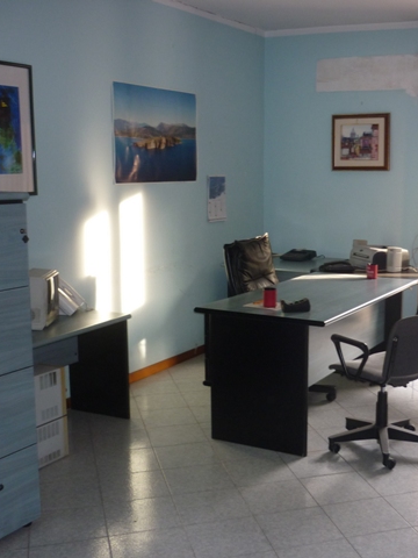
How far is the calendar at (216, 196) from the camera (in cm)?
563.8
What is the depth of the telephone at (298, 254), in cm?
600.5
